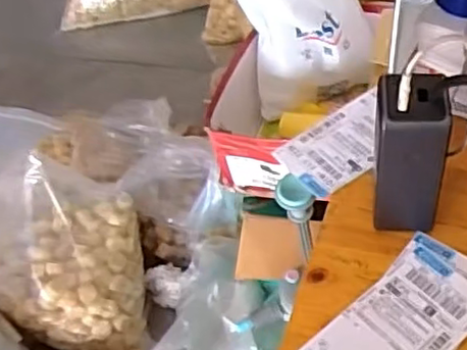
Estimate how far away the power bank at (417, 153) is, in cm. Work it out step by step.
Endpoints: (415, 73), (408, 231)
Real size ≈ 11.7 cm
Size in pixels = √((415 - 408)² + (231 - 73)²) = 158 px
Focal length ≈ 670 px
Distance from the camera = focal length · real size / size in pixels = 670 · 11.7 / 158 = 49.6 cm
